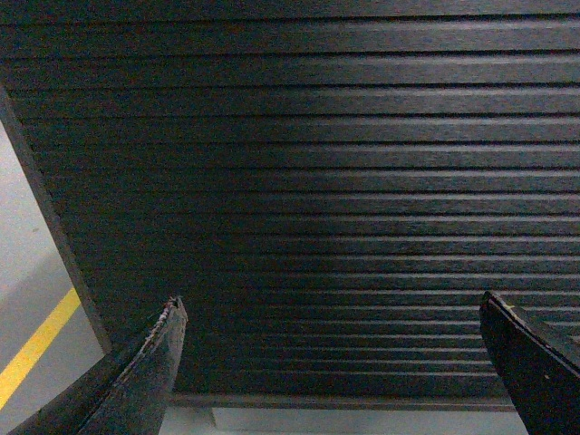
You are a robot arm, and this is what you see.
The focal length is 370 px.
<question>How far is the ribbed checkout at (308, 181) from where the picture was taken (centimetres)? Round it. Answer in JSON.</question>
<answer>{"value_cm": 33}</answer>
